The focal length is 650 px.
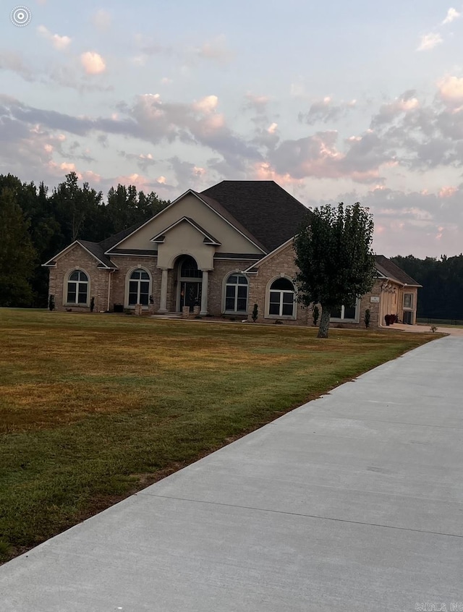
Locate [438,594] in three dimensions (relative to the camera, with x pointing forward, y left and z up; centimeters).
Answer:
(380, -120, -167)

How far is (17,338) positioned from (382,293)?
86.2 feet

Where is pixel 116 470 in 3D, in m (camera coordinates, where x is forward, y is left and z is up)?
(6.12, 1.07, -1.54)

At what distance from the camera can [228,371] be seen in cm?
1427

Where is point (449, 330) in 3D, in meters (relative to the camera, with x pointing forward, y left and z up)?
(45.38, -15.13, -1.68)

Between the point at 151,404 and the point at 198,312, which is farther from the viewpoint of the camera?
the point at 198,312

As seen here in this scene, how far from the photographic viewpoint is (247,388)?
38.3 feet

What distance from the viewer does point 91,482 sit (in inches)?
224

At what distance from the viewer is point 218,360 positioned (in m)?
16.7

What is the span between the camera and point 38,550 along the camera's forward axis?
4160 millimetres

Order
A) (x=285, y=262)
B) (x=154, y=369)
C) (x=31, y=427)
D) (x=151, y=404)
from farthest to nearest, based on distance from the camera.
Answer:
1. (x=285, y=262)
2. (x=154, y=369)
3. (x=151, y=404)
4. (x=31, y=427)

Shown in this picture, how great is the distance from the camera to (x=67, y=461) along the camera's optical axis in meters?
6.39

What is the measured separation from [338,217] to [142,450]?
2395cm

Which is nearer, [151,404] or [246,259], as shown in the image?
[151,404]

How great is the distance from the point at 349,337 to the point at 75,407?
22.5m

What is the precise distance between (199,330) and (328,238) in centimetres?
736

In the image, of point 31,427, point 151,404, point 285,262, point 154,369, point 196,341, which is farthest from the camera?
point 285,262

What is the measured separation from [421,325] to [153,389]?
159 feet

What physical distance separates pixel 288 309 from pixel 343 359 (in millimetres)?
24509

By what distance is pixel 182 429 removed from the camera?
804 centimetres

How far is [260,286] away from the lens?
4272cm

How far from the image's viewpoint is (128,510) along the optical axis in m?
4.99

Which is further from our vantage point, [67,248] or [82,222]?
[82,222]
